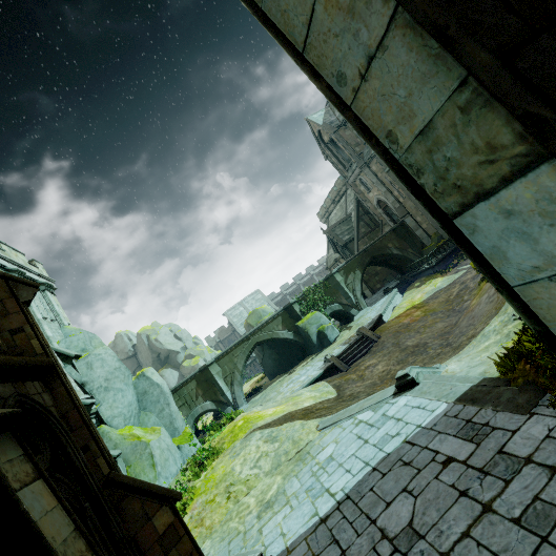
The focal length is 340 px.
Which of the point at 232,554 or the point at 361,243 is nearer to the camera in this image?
the point at 232,554

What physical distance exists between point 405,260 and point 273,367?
17.3m

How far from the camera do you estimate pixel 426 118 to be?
2068 millimetres

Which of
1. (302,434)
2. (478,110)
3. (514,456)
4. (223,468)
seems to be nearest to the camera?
(478,110)

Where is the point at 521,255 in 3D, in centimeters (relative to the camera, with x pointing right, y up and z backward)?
(151, 14, -212)

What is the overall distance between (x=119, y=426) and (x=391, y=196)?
32397 mm

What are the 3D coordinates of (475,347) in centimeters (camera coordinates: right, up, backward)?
(682, -236, -1203)

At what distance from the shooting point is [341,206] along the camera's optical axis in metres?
51.7

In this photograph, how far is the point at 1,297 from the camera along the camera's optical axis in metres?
6.50

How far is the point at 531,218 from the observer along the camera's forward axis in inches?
75.9

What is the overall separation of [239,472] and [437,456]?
8321 mm

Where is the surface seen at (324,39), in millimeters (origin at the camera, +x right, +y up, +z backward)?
(334, 1721, -2330)

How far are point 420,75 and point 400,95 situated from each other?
0.19 metres

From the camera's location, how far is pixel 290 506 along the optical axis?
885 cm

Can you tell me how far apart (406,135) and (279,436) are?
13329mm

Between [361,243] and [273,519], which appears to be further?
[361,243]

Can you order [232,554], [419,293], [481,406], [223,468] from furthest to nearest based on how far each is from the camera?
[419,293], [223,468], [232,554], [481,406]

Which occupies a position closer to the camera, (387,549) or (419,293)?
(387,549)

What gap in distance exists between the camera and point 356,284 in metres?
33.5

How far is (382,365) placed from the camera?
17.8m

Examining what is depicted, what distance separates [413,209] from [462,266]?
9914mm

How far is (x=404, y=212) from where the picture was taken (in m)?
35.5

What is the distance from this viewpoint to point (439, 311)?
2110cm
